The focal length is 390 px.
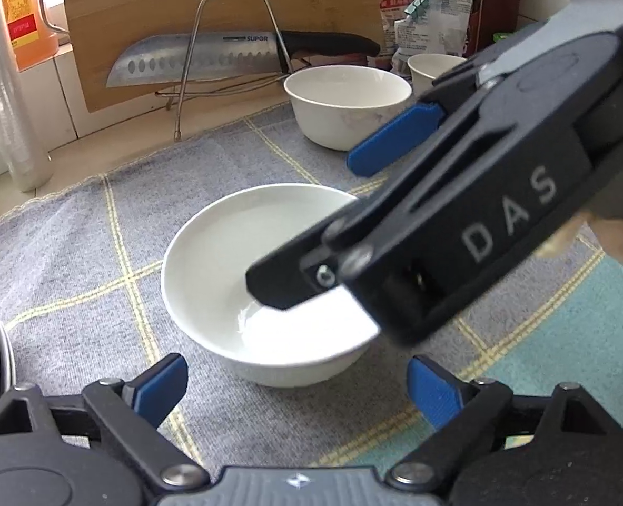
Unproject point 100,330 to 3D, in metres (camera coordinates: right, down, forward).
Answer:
(-0.123, 0.045, 0.202)

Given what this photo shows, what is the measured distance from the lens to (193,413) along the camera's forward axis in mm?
169

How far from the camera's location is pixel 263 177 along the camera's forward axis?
1.019 feet

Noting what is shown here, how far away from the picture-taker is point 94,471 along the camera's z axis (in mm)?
53

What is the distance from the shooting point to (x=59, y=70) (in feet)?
1.103

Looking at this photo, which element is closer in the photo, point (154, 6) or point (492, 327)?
point (492, 327)

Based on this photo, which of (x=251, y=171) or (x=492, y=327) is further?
(x=251, y=171)

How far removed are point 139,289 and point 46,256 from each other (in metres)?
0.092

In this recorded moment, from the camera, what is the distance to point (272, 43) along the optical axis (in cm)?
36.4

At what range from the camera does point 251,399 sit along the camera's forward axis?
0.176 metres

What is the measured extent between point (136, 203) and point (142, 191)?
17 millimetres

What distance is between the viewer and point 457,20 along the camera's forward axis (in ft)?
1.452

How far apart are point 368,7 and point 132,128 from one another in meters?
0.318

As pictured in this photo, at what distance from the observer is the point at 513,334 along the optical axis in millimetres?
200

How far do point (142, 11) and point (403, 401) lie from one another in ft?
1.268

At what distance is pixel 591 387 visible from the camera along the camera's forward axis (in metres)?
0.170

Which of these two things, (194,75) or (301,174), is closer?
(301,174)

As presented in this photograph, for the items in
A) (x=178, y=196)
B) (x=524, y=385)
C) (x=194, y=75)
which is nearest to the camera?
(x=524, y=385)

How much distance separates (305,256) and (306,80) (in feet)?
0.966

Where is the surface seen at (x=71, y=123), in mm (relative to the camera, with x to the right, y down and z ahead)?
(-280, -155, 382)

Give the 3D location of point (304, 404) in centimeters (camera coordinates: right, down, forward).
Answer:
(-0.3, 7.1, 17.5)

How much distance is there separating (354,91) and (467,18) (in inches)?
9.87

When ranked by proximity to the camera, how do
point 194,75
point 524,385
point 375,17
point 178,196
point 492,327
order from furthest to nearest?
point 375,17
point 194,75
point 178,196
point 492,327
point 524,385
